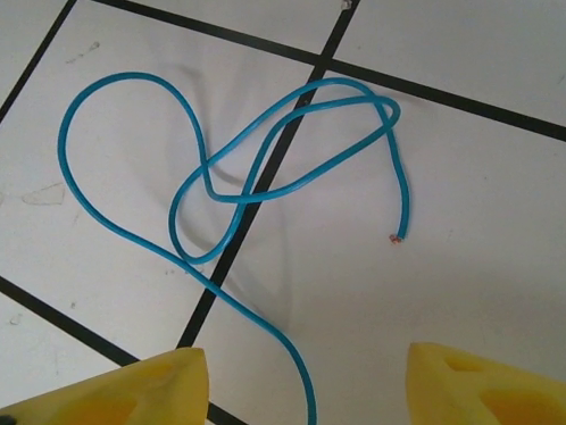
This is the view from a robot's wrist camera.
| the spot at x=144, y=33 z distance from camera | 15.1 centimetres |
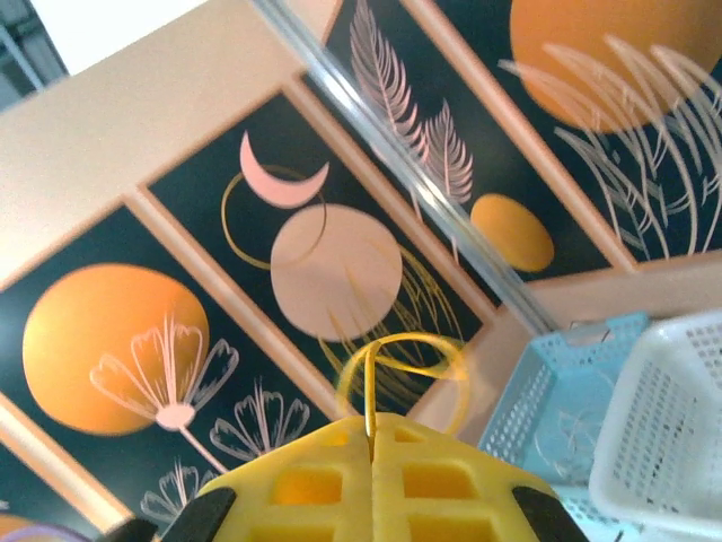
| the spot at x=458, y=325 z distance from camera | 89.5 centimetres |
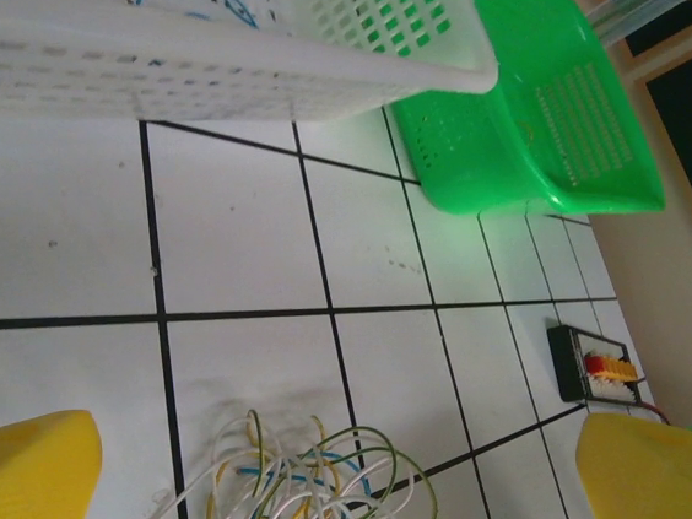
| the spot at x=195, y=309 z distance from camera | 21.9 centimetres |
